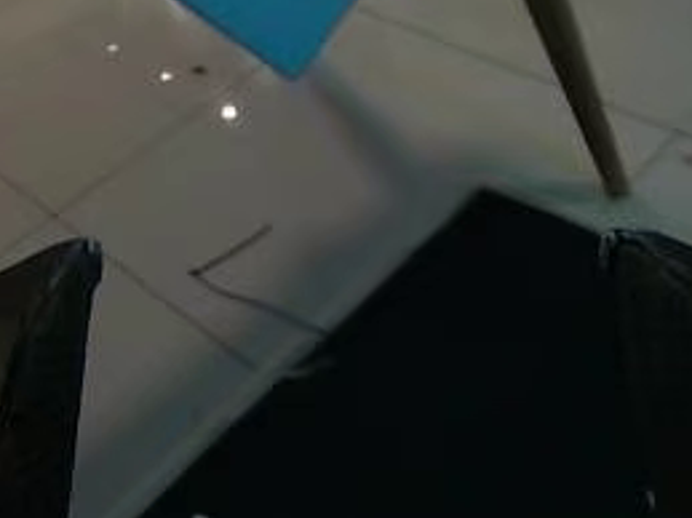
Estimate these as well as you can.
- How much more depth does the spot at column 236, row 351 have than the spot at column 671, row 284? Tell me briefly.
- About 1.026 metres further away.
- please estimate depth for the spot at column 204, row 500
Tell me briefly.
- About 1.001 metres from the camera.
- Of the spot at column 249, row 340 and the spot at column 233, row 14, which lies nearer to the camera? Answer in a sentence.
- The spot at column 233, row 14 is in front.
